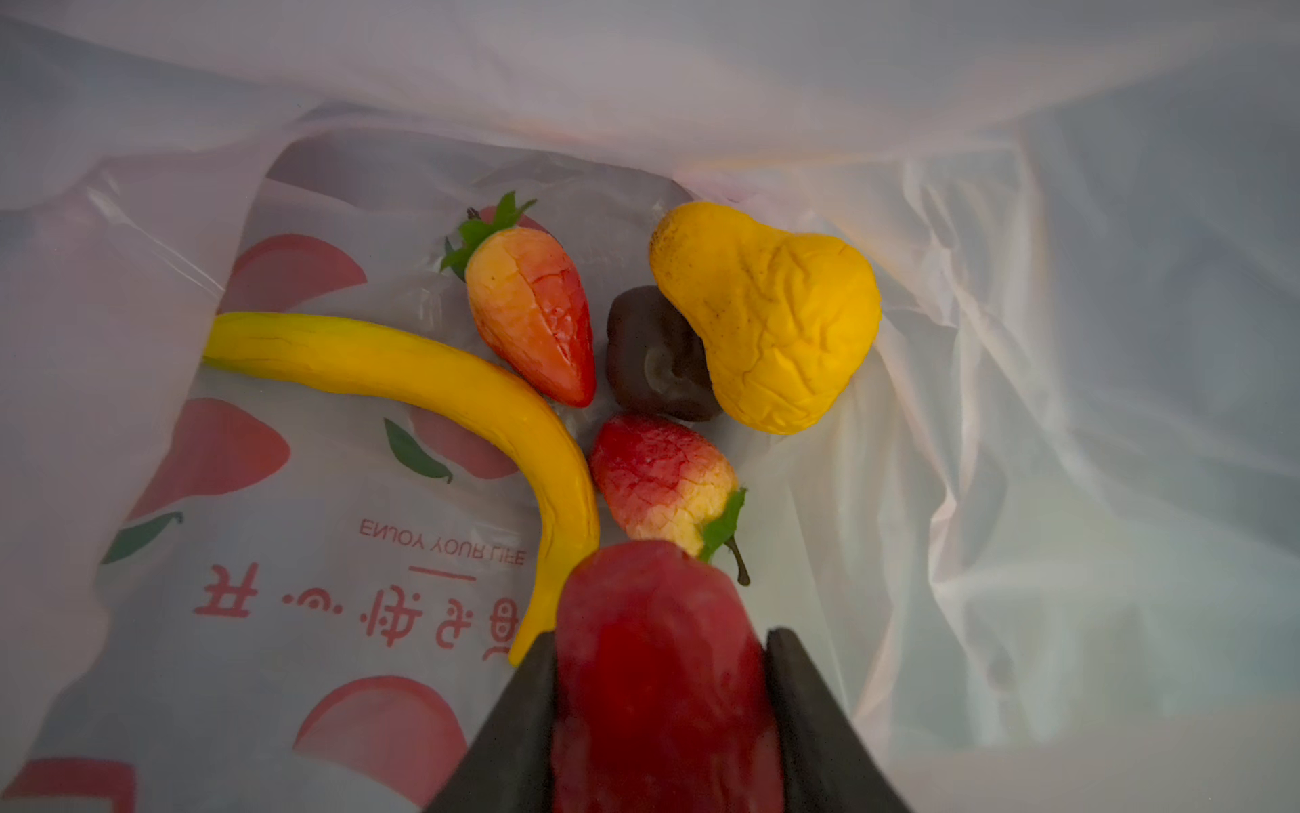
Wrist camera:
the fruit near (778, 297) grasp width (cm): 7
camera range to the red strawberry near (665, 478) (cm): 18
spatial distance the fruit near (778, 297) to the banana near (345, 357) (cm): 17
